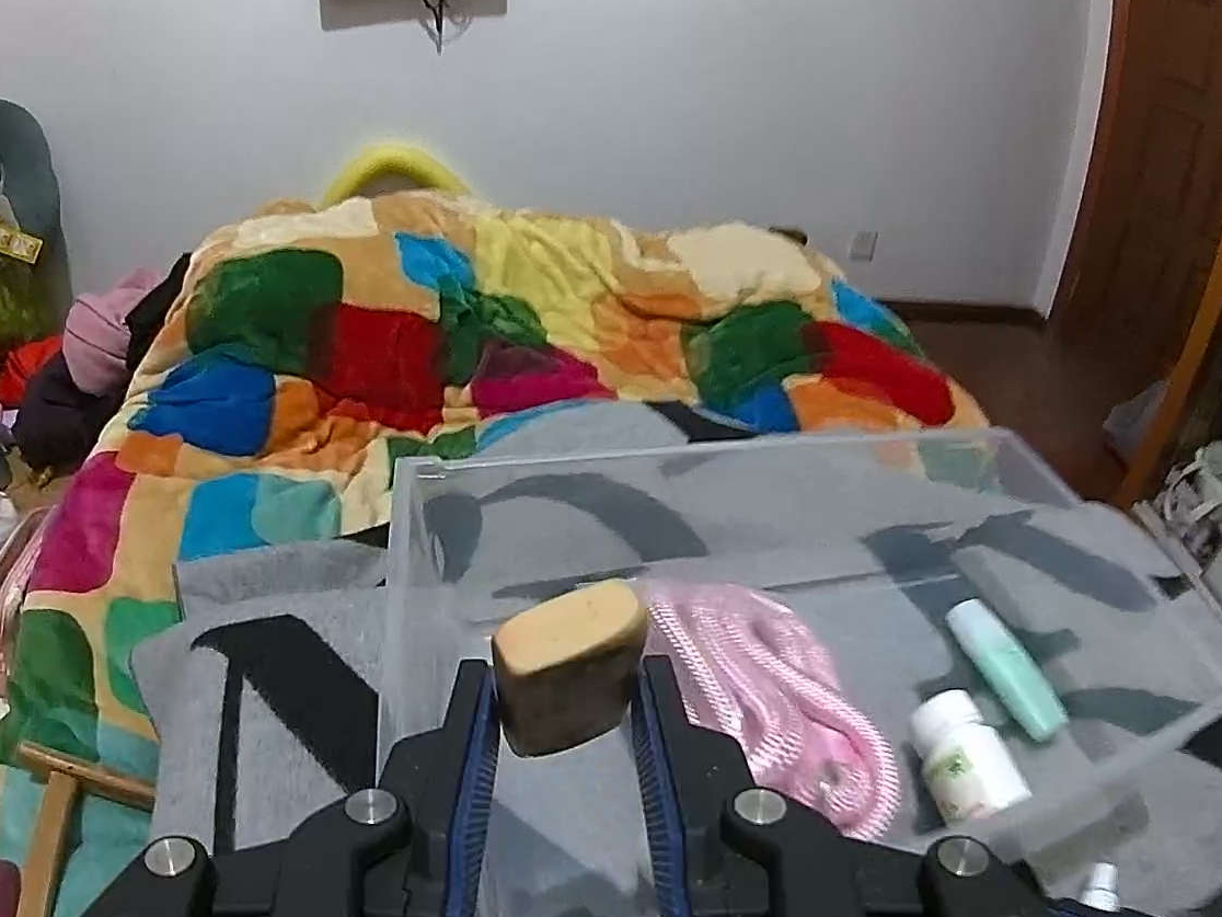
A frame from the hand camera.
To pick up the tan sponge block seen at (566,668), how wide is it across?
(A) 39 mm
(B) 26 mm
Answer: (B)
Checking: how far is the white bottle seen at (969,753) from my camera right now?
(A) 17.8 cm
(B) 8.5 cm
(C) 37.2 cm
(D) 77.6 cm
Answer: (A)
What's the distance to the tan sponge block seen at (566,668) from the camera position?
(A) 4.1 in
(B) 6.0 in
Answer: (A)
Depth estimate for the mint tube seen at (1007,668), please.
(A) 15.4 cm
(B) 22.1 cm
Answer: (B)
